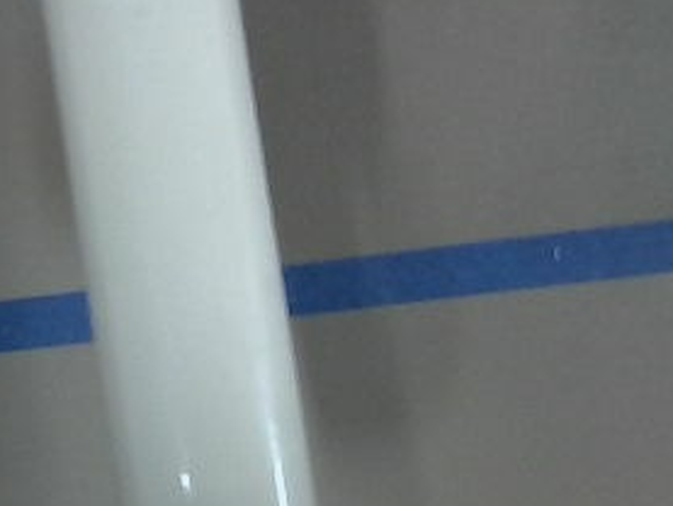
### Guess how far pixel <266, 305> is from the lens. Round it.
I'd say 14 centimetres.

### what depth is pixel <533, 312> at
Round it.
Around 21 centimetres.

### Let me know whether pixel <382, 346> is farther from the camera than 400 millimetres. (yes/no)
No

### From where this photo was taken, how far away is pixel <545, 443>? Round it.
Its depth is about 22 centimetres.

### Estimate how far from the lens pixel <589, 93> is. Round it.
Approximately 21 centimetres.

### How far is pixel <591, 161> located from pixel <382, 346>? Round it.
I'd say 5 centimetres.

